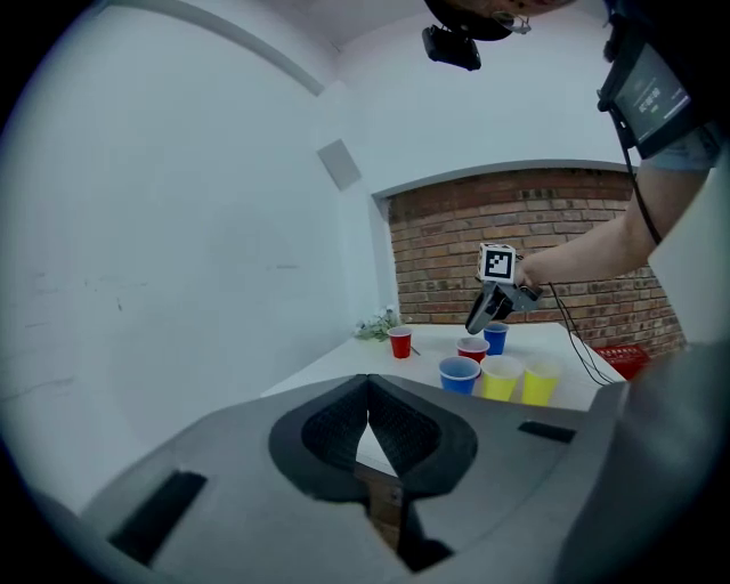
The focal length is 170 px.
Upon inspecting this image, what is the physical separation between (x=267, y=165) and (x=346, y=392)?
28.66 inches

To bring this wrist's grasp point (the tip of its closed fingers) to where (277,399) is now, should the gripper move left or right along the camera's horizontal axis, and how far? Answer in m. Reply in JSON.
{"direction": "left", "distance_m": 0.052}

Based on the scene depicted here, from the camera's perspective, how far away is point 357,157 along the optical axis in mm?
721

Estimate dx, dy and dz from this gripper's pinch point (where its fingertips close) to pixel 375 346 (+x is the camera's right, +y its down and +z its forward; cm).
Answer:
(2.9, 13.4, 46.7)

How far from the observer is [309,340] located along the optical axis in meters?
0.610

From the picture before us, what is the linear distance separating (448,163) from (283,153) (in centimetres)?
69.9

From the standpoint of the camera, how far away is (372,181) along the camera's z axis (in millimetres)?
788

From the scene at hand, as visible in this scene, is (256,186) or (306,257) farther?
(306,257)

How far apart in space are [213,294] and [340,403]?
0.463 meters

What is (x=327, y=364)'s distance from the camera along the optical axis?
0.486 meters

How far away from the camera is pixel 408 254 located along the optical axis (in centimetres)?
91.9

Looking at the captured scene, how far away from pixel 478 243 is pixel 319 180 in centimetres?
82.1

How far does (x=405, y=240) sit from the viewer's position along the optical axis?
916mm

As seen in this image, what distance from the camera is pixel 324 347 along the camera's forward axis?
0.672m

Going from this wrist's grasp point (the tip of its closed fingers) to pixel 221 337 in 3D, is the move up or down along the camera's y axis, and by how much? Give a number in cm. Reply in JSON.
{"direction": "down", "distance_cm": 6.2}

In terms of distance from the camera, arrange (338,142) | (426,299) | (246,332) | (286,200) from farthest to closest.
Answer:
(426,299)
(338,142)
(286,200)
(246,332)

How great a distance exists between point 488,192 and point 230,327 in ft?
3.810

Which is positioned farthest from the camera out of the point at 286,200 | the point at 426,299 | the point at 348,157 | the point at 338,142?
the point at 426,299

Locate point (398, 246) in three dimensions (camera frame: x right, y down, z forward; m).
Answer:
(0.189, -0.255, 0.940)

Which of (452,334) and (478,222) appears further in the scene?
(478,222)

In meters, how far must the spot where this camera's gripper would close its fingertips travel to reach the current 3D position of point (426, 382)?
0.307

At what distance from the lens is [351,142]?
680 mm

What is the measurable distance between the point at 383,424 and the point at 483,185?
1.023 m

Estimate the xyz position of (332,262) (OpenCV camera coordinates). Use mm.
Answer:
(-147, -132, 760)

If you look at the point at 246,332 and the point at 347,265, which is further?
the point at 347,265

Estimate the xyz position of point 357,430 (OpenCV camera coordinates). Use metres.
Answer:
(-0.005, 0.084, 0.088)

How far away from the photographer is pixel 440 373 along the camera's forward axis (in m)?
0.265
